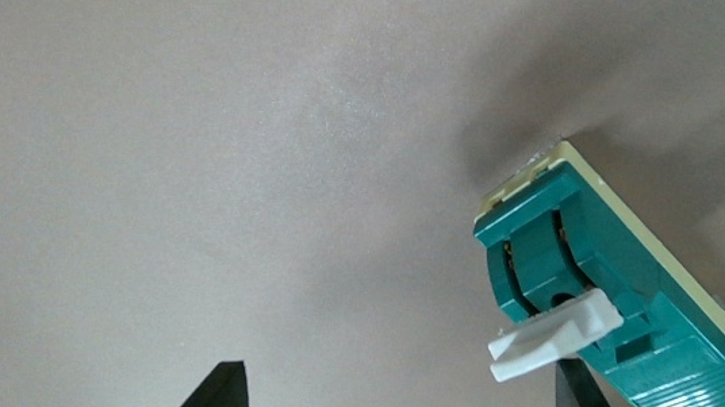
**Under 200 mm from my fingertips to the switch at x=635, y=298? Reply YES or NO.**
YES.

